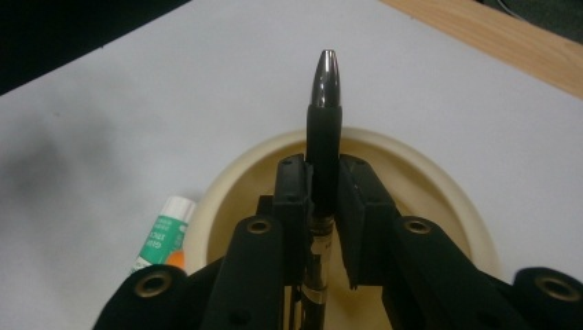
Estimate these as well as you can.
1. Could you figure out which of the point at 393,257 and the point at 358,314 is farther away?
The point at 358,314, by depth.
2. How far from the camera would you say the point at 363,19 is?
Its depth is about 299 millimeters.
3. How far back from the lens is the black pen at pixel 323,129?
Somewhere near 80 millimeters.
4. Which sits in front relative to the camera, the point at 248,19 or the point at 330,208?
It's the point at 330,208.
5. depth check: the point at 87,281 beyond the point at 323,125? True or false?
true
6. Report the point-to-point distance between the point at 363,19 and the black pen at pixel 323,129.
Roughly 266 millimeters.
